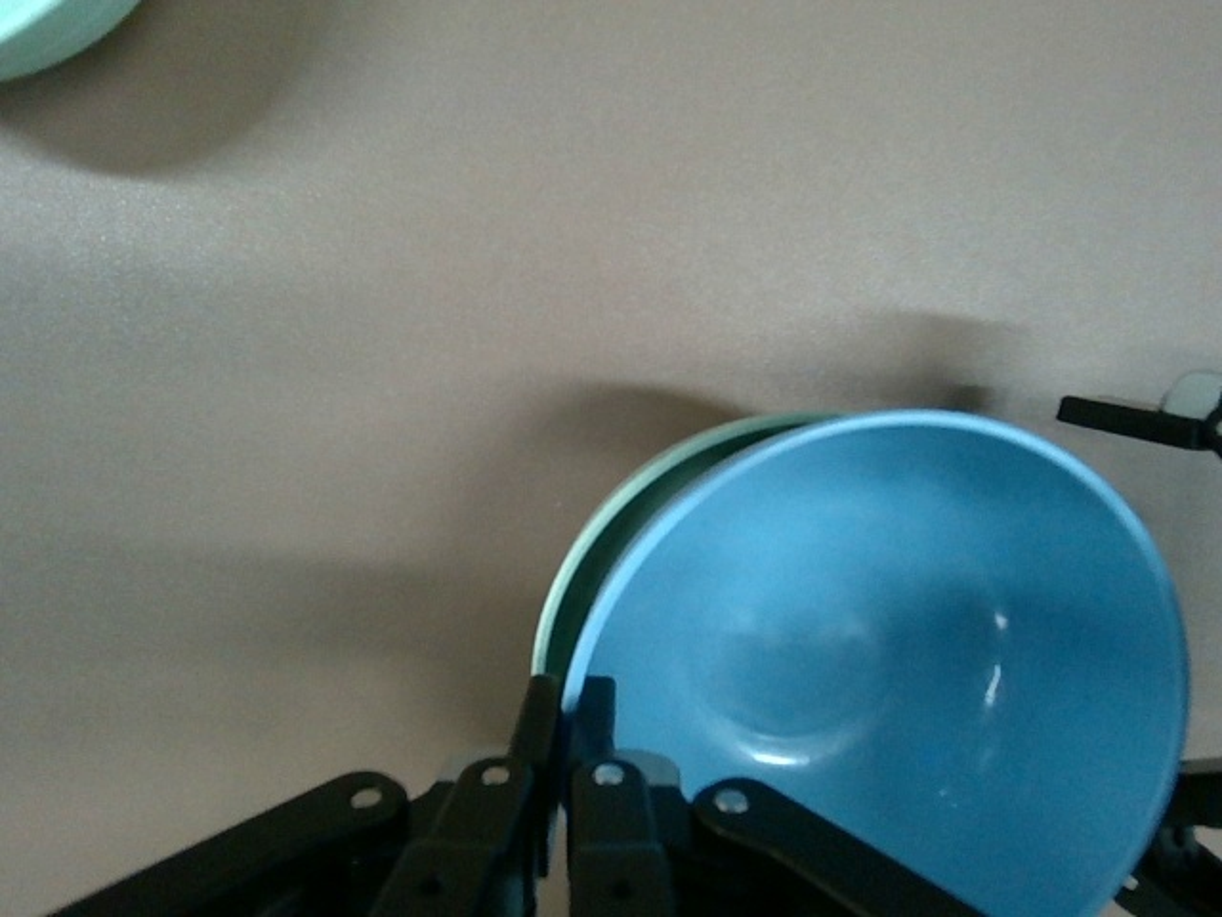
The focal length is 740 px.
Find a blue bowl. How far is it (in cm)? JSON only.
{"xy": [902, 619], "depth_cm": 18.9}
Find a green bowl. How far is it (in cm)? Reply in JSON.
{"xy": [646, 491], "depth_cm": 16.9}
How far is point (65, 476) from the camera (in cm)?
20.6
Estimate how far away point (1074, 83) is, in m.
0.220
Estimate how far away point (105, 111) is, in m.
0.188
